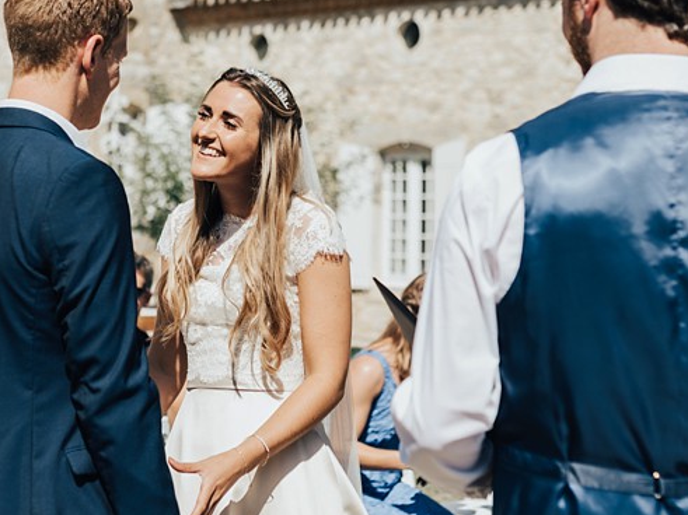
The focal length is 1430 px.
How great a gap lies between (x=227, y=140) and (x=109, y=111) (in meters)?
16.2

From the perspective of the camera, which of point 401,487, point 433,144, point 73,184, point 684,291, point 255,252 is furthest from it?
point 433,144

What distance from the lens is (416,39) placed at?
1819 cm

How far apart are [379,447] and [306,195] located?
173 cm

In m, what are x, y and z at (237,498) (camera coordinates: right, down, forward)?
(-0.24, 0.54, 3.19)

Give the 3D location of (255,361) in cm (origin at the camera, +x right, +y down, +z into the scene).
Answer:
(-20, 24, 328)

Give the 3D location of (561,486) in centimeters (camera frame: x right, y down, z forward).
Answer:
(29, 30, 193)

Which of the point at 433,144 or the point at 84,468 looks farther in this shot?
the point at 433,144

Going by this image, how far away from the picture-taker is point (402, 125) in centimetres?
1824

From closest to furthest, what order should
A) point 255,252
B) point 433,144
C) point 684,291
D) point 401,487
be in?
1. point 684,291
2. point 255,252
3. point 401,487
4. point 433,144

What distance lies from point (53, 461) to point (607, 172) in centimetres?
108

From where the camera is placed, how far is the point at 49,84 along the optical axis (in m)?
2.53

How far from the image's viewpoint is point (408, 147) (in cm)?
1851

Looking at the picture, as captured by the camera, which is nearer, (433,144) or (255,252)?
(255,252)

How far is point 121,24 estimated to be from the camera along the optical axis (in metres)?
2.62

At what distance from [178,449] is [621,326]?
5.50 feet

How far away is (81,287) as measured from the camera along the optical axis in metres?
2.35

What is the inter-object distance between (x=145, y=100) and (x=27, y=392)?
17.5m

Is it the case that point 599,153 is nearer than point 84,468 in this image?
Yes

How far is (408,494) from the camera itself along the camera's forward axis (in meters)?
5.07

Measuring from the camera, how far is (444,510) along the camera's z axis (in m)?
5.11

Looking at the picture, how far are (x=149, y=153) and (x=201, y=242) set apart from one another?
15.4m

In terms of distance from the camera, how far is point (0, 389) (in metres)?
2.41
